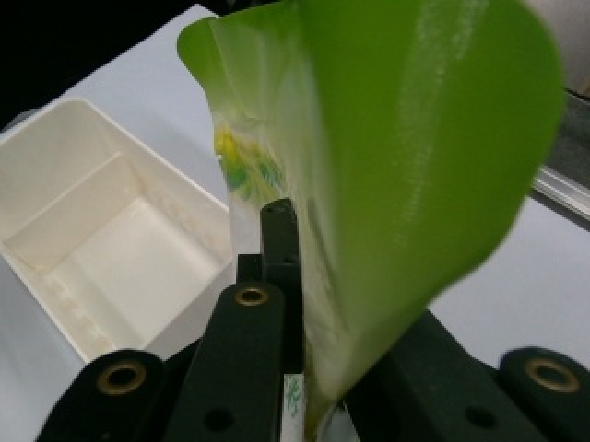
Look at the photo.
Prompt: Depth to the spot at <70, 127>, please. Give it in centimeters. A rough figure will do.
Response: 36

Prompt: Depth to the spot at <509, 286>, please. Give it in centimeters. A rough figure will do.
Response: 33

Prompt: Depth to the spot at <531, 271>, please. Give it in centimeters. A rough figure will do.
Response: 34

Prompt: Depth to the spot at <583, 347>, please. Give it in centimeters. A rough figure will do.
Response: 31

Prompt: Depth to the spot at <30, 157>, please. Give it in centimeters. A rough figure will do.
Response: 35

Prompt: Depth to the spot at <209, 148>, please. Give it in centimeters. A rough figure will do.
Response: 43

